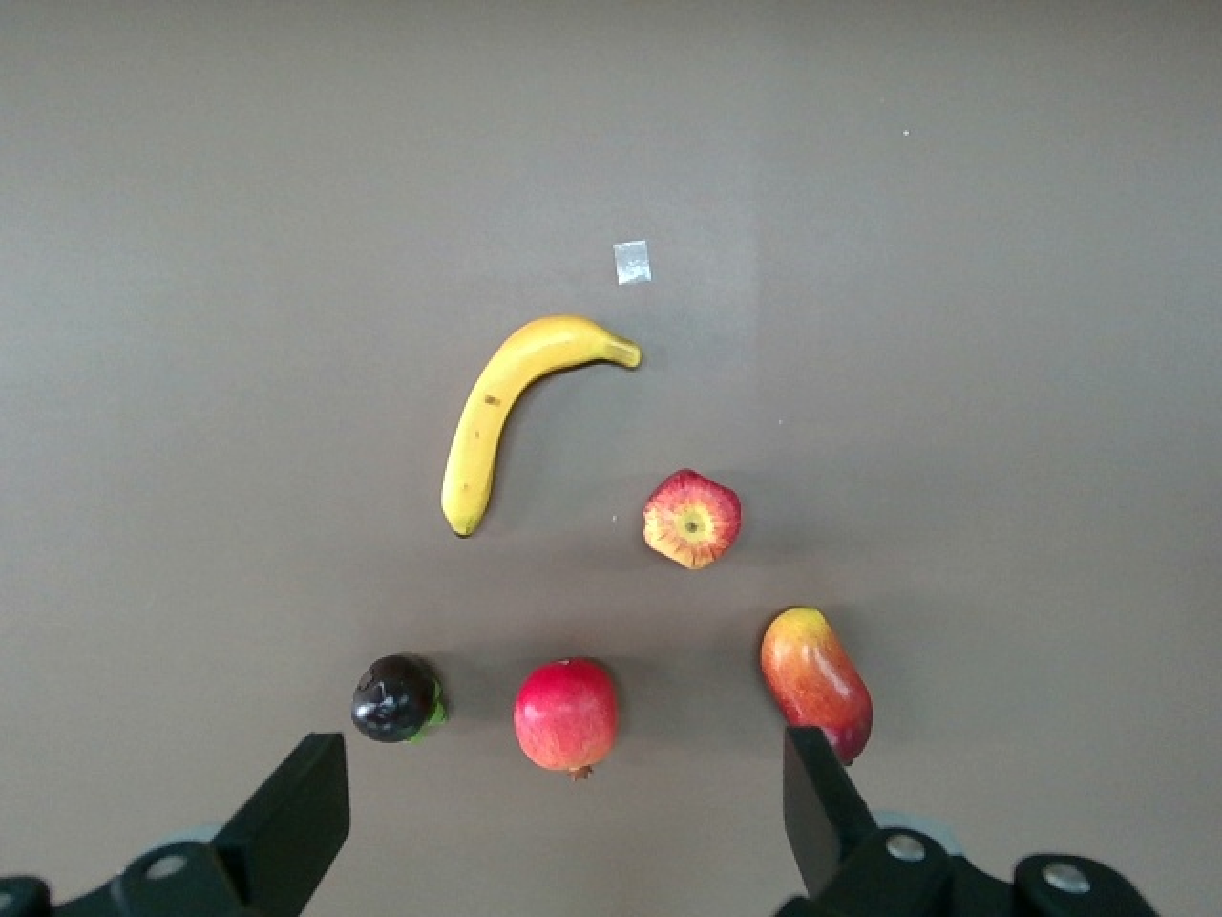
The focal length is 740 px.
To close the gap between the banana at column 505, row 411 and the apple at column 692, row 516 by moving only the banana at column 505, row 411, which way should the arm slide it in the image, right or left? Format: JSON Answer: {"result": "right"}
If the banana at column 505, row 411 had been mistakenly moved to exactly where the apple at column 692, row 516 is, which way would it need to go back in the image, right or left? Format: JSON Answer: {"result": "left"}
